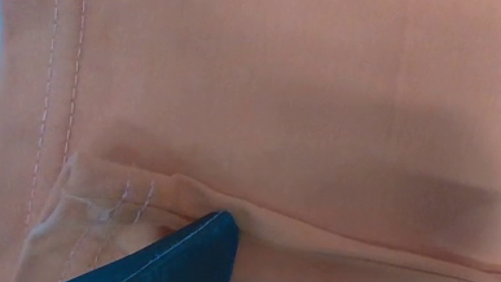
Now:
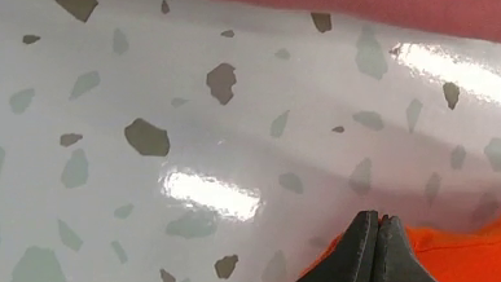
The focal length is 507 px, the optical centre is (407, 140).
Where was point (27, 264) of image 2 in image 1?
out of view
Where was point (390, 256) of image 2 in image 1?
on the gripper
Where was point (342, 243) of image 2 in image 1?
on the gripper
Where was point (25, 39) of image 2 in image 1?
out of view
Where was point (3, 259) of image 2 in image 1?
out of view
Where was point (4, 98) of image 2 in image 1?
out of view
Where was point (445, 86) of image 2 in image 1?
out of view
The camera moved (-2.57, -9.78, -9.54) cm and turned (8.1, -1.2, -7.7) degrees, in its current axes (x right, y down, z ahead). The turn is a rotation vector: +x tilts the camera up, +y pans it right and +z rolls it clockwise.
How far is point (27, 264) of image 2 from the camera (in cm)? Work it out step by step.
In image 1: out of view, so can't triangulate
Depth by eye ≈ 21.1 cm
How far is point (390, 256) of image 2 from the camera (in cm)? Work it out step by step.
In image 1: it moves with the camera, so can't triangulate
Depth by eye ≈ 10.5 cm
